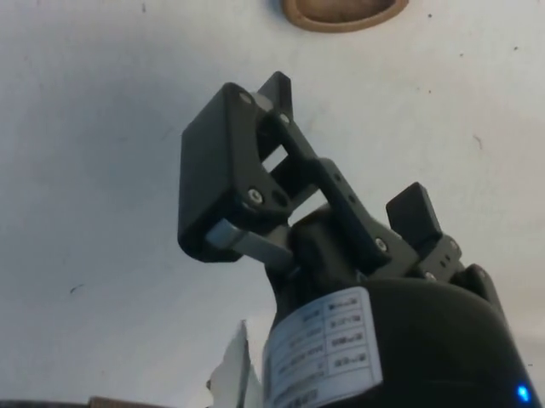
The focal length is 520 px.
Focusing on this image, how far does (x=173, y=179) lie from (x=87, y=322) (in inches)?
7.17

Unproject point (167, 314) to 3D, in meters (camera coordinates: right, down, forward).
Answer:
(-0.099, 0.095, 0.482)

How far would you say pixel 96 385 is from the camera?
21.25 inches

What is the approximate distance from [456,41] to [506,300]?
0.969 ft

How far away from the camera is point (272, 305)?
49.1cm

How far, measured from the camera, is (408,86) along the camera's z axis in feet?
1.17

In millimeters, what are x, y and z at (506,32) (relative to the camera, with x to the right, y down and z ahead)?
(150, -117, 339)

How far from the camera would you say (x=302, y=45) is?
1.083 ft

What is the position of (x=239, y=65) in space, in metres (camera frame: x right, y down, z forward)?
(-0.022, -0.096, 0.334)

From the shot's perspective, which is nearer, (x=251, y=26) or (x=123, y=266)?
(x=251, y=26)

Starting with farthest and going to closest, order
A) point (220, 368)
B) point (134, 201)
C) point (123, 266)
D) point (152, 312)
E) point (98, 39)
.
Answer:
point (220, 368)
point (152, 312)
point (123, 266)
point (134, 201)
point (98, 39)

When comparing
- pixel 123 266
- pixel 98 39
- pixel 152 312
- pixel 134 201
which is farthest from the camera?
pixel 152 312

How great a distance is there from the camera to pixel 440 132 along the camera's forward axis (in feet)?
1.26

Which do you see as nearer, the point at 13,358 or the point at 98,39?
the point at 98,39

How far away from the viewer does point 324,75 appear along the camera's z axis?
0.34 metres

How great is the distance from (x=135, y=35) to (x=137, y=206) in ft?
0.44

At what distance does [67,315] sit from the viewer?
0.47 meters

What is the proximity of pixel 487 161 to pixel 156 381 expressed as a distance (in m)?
0.39

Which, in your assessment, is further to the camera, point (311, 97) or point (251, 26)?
point (311, 97)

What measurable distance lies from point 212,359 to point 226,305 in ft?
0.27

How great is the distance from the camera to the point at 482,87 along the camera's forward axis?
0.36 m

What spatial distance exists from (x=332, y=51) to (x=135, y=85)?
12.9 cm

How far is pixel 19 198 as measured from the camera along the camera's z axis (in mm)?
382
